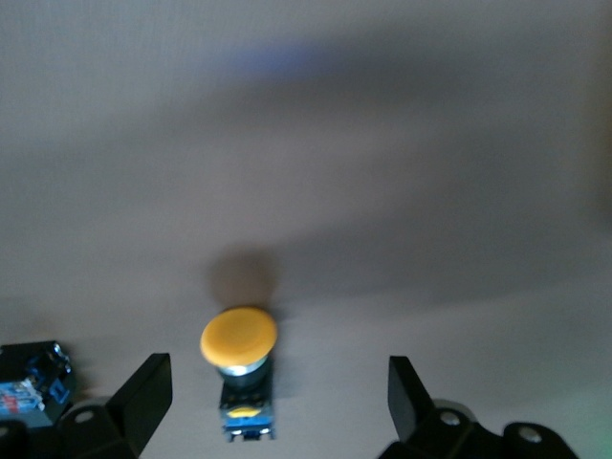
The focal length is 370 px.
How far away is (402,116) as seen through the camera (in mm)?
156

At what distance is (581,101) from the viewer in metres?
0.156

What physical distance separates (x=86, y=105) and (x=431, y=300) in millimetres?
191

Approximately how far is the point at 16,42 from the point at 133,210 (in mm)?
75

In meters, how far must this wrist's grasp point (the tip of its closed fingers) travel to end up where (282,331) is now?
0.049

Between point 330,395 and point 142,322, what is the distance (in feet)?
0.413

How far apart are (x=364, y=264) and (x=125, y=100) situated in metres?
0.132

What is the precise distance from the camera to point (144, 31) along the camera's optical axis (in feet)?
0.446

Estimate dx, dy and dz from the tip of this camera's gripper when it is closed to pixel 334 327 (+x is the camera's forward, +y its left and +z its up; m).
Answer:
(0.048, -0.026, 0.004)

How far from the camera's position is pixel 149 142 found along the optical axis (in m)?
0.156

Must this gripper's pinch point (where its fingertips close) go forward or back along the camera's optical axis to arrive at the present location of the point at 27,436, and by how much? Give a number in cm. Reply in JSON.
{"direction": "back", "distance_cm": 6.0}

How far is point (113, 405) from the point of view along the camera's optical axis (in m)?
0.113

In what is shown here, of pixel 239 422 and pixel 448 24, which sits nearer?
pixel 448 24

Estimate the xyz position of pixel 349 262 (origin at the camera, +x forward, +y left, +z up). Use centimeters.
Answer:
(19.1, -2.1, -1.6)

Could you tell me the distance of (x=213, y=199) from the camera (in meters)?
0.170

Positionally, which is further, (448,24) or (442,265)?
(442,265)

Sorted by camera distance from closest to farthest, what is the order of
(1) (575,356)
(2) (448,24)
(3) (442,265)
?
(2) (448,24), (3) (442,265), (1) (575,356)

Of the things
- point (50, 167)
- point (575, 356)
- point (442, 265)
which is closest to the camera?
point (50, 167)

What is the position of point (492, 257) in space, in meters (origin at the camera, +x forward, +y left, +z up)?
(0.193, -0.097, -0.014)

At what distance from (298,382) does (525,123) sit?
0.623 ft

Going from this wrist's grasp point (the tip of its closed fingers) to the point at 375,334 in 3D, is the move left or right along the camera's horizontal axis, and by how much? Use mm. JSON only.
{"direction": "right", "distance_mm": 50}

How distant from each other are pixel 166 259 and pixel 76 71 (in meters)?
0.090

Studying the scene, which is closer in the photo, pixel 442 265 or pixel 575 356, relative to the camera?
pixel 442 265

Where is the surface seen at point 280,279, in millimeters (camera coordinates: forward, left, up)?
(194, 15, -26)

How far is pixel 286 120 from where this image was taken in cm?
15.3

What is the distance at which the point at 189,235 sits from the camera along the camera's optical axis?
7.06 inches

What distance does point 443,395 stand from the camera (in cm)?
24.5
